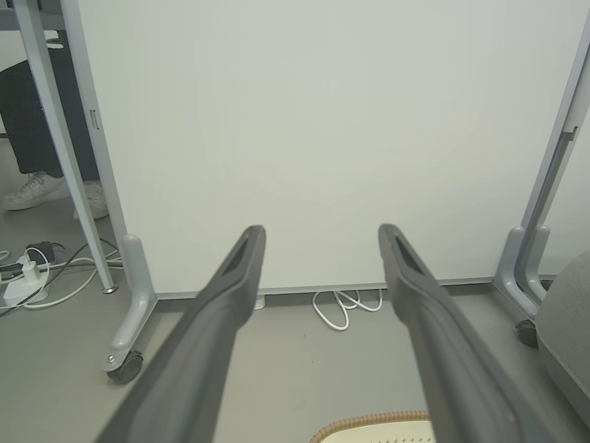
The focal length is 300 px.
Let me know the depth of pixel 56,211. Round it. 154 cm from the camera.
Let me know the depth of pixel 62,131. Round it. 75 cm from the camera.
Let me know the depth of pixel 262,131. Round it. 62 cm from the camera.
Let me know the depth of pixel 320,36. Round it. 54 cm from the camera.
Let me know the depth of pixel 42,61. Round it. 69 cm from the camera.
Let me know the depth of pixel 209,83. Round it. 58 cm from the camera.
